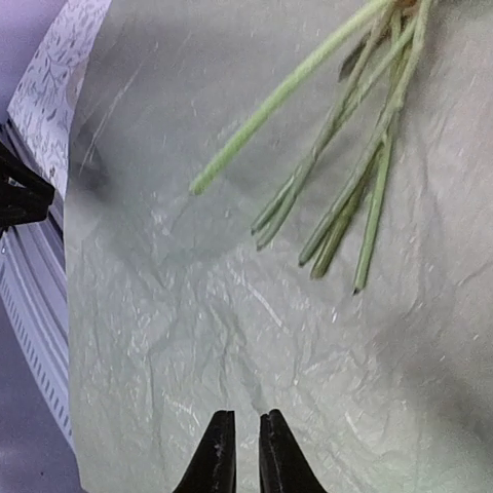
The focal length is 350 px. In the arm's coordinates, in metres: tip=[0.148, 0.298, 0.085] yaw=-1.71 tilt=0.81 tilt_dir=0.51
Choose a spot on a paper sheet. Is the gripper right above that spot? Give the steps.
Paper sheet: at (419, 384)
Where the gripper would land: (332, 373)
Gap right in the picture ~ 0.042 m
Gap up in the picture ~ -0.006 m
Picture right, in the arm's axes = (cos(yaw), sin(yaw)) = (cos(-1.71), sin(-1.71)) = (-0.139, -0.990)
Picture up, in the arm's axes = (-sin(yaw), cos(yaw)) = (0.990, -0.139)
Move = gap right * picture right + gap up * picture up = 0.042 * (-0.139, -0.990) + (-0.006) * (0.990, -0.139) = (-0.012, -0.041) m
Target = tip + move = (0.148, 0.298) + (-0.012, -0.041) = (0.136, 0.257) m
Length of the move = sqrt((-0.012)**2 + (-0.041)**2) = 0.043 m
Lined up (within 0.02 m)? 0.043 >= 0.02, so no
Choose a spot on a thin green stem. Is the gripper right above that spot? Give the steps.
Thin green stem: at (227, 153)
Where the gripper would land: (332, 373)
Gap right in the picture ~ -0.038 m
Gap up in the picture ~ 0.110 m
Picture right, in the arm's axes = (cos(yaw), sin(yaw)) = (cos(-1.71), sin(-1.71)) = (-0.139, -0.990)
Picture up, in the arm's axes = (-sin(yaw), cos(yaw)) = (0.990, -0.139)
Move = gap right * picture right + gap up * picture up = -0.038 * (-0.139, -0.990) + 0.110 * (0.990, -0.139) = (0.114, 0.022) m
Target = tip + move = (0.148, 0.298) + (0.114, 0.022) = (0.262, 0.320) m
Length of the move = sqrt(0.114**2 + 0.022**2) = 0.116 m
Lined up (within 0.02 m)? 0.116 >= 0.02, so no
